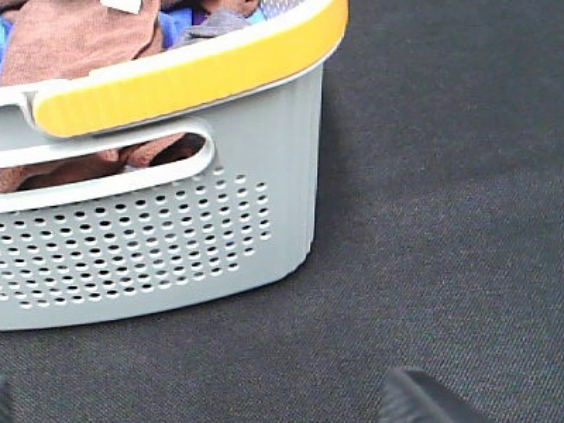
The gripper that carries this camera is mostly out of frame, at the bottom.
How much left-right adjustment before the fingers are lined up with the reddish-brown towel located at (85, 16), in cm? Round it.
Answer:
That's 7 cm left.
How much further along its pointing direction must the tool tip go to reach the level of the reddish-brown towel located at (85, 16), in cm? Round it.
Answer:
The reddish-brown towel located at (85, 16): 39 cm.
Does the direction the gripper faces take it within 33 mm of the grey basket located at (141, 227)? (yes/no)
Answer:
no
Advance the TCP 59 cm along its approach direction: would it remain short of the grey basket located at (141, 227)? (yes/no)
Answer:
no
